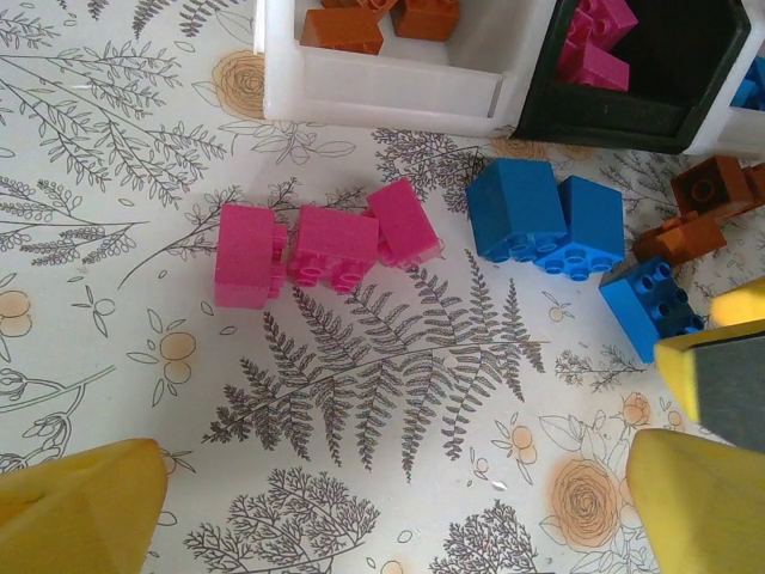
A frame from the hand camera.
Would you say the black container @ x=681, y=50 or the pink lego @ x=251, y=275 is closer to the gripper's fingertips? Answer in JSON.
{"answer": "pink lego"}
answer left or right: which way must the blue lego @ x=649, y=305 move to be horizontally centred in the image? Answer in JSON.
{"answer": "left"}
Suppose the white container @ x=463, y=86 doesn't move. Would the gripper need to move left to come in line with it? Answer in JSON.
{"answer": false}
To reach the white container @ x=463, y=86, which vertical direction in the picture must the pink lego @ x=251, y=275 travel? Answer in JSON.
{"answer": "up"}
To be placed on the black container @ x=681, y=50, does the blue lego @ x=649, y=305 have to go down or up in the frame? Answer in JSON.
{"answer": "up"}
